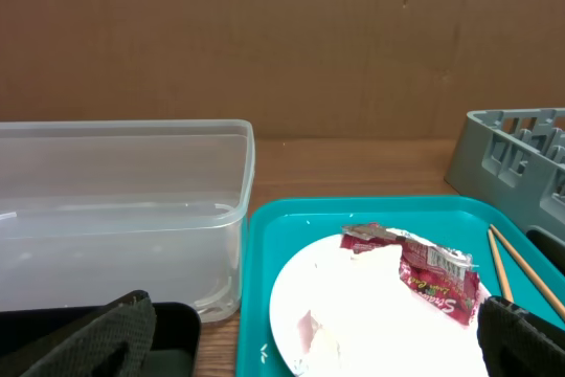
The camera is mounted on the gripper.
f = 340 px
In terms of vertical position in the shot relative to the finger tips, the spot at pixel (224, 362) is further down.
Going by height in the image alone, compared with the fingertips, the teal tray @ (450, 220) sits higher.
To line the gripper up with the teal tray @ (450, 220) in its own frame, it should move 161 mm right and 144 mm down.
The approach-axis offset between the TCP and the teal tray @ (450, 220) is 286 mm.
